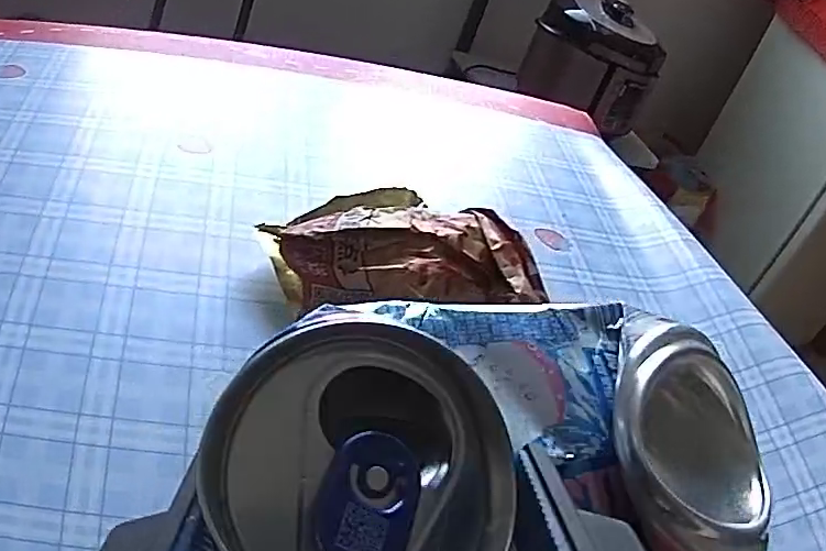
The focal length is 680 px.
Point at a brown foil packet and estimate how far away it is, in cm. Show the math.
Location: (380, 244)
Opposite edges: (269, 252), (525, 243)
Size in pixels = √((525 − 269)² + (252 − 243)²) = 256 px
Actual size ≈ 13.0 cm
Distance = focal length × actual size / size in pixels = 680 × 13.0 / 256 = 34.5 cm
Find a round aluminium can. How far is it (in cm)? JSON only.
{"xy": [355, 453], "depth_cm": 10.2}
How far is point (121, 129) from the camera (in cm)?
45.2
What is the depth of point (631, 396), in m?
0.123
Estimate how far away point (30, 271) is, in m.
0.341
